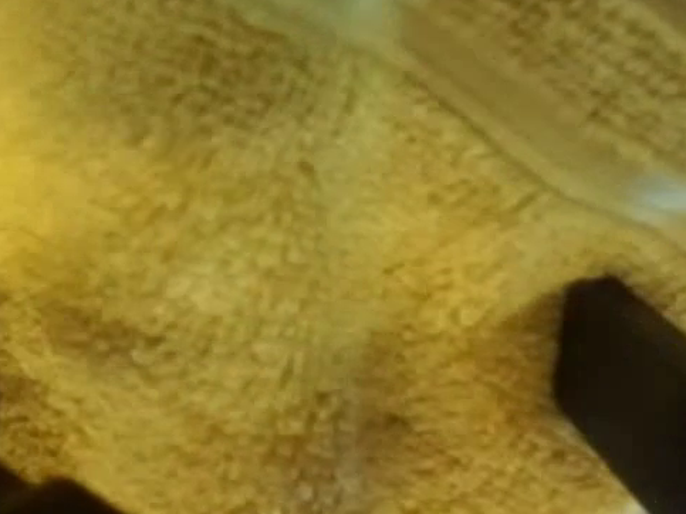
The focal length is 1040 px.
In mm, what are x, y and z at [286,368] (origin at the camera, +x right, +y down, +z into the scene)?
(-8, 16, 152)

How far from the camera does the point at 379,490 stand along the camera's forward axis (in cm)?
16.3

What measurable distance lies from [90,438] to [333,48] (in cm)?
6.7

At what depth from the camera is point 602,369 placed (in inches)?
5.93

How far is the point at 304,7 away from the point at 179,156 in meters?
0.026

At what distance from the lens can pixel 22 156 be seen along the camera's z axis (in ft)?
0.448

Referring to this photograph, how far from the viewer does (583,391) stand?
0.155 metres

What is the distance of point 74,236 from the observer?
14.1 cm

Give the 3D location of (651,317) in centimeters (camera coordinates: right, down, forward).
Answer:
(3.9, 0.8, 14.7)

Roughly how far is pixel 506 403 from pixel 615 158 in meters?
0.039

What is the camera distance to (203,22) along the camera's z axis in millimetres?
133

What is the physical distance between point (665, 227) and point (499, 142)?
0.026 metres

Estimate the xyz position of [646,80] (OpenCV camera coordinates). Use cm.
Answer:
(3.8, -2.3, 14.2)

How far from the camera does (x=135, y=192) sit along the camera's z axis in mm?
140

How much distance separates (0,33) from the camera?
0.130 meters

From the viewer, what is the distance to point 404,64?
139mm

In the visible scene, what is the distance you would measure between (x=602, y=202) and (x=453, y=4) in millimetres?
34

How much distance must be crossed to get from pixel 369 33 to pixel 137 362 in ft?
0.185
